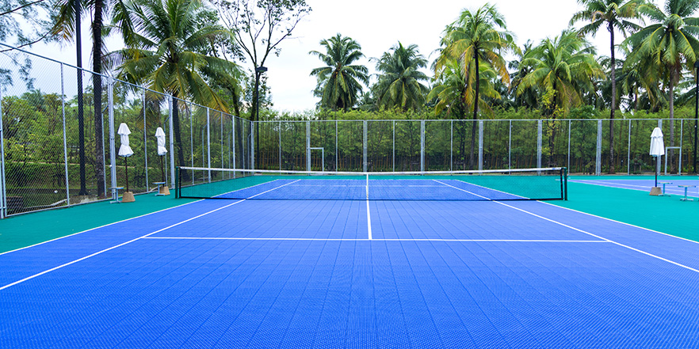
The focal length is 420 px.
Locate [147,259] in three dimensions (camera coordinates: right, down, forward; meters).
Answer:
(-2.57, 1.09, 5.31)

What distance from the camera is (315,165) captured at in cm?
2575

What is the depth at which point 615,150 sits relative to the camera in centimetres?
2566

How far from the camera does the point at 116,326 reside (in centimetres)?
333

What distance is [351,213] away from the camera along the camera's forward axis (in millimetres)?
9438

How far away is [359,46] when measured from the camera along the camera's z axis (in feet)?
119

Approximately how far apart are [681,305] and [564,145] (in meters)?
23.8

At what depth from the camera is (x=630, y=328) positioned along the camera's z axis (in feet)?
10.9

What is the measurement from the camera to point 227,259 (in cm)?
539

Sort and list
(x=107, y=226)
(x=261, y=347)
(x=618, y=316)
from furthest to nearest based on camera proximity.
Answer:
(x=107, y=226) > (x=618, y=316) > (x=261, y=347)

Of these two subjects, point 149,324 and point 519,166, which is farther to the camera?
point 519,166

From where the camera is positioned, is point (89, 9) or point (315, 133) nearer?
point (89, 9)

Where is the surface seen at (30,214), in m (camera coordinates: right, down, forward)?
(-6.95, 0.88, 9.09)

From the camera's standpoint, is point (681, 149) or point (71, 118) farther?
point (681, 149)

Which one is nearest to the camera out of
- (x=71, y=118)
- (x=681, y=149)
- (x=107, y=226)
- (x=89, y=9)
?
(x=107, y=226)

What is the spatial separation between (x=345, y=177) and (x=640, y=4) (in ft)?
66.5

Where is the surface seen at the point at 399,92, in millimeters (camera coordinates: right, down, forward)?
(4509, -7384, 37344)

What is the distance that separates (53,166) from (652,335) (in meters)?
11.7

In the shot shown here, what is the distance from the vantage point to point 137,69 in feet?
54.7

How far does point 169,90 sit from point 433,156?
599 inches

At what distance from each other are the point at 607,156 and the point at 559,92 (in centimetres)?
560

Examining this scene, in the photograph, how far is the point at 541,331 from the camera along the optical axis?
3242 millimetres

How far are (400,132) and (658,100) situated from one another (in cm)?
2951
